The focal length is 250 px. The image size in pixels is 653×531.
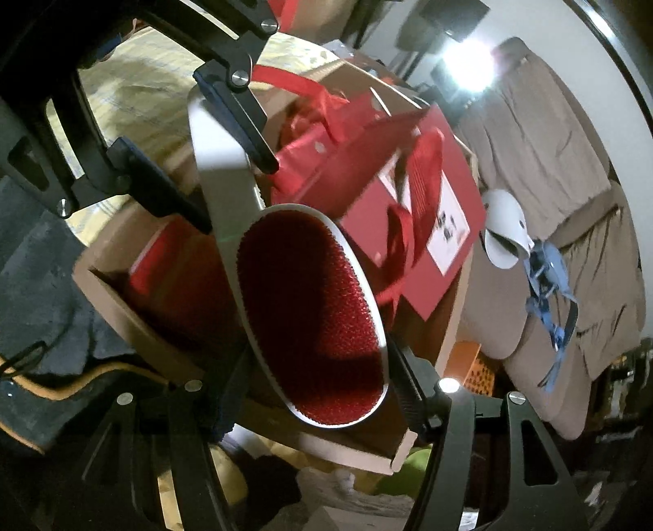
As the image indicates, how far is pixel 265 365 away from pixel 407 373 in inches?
2.36

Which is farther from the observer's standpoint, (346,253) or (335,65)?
(335,65)

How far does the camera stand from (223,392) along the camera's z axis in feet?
0.24

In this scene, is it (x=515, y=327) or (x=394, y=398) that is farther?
(x=515, y=327)

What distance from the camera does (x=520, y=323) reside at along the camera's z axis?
561mm

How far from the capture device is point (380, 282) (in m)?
0.15

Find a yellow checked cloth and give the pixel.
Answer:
[134,90]

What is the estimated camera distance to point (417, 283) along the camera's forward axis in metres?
0.17

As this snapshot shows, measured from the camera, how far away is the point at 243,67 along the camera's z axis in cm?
7.4

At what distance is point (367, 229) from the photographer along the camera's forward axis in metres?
0.14

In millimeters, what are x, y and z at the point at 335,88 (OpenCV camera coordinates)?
(23, -267, 298)

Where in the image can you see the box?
(122,302)

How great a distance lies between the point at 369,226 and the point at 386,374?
0.08m

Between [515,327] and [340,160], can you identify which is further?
[515,327]

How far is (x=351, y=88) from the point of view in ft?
0.95

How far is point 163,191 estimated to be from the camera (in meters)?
0.09

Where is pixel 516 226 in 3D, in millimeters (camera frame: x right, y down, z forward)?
(484, -108, 473)

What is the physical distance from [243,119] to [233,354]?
0.10 meters

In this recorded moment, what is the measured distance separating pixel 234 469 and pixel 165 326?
2.173ft
